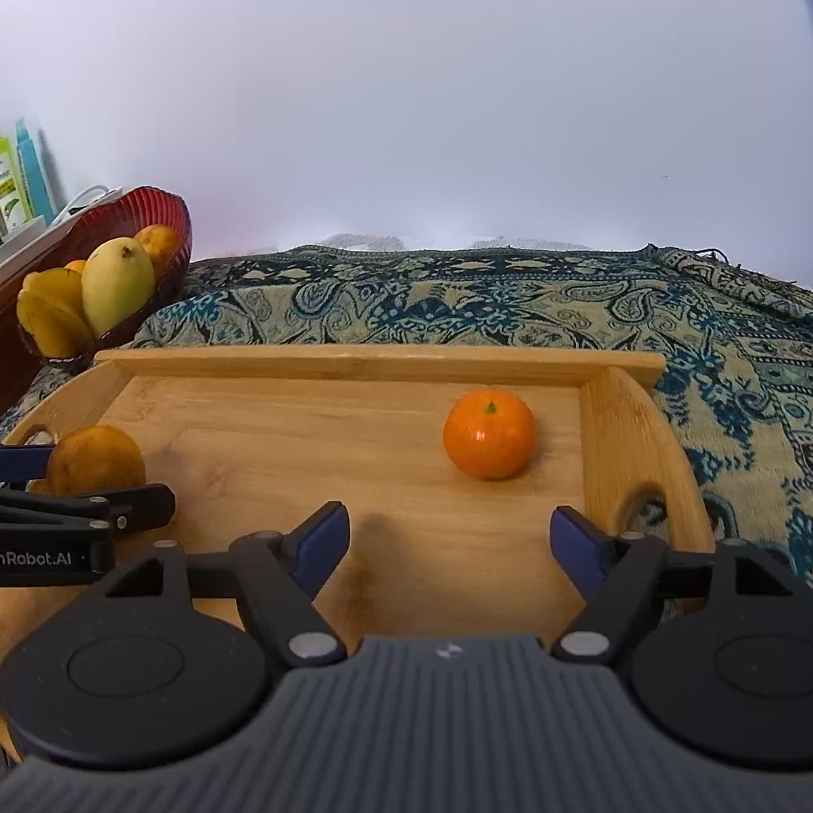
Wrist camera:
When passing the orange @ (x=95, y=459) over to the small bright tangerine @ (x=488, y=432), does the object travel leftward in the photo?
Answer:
No.
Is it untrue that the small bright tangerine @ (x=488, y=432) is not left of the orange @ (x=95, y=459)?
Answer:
No.
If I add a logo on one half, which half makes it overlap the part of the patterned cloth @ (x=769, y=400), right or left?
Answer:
Right.
